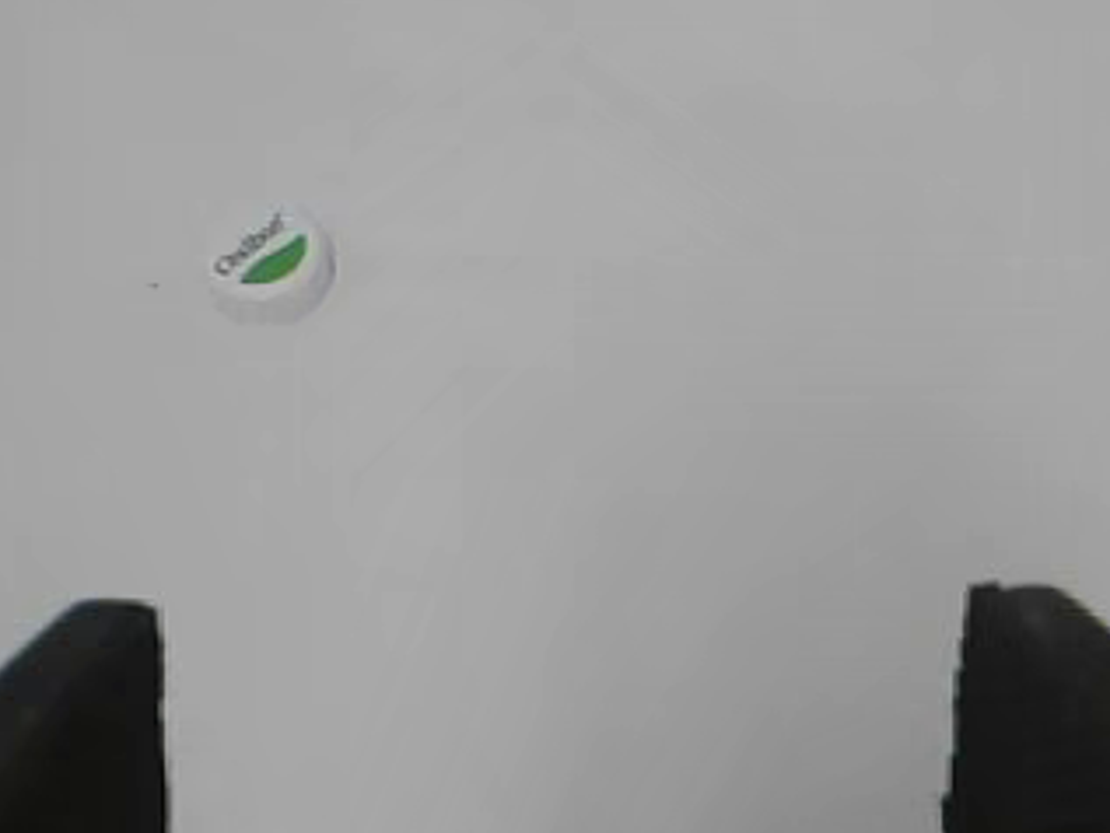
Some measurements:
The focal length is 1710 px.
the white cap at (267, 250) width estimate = 0.031 m.
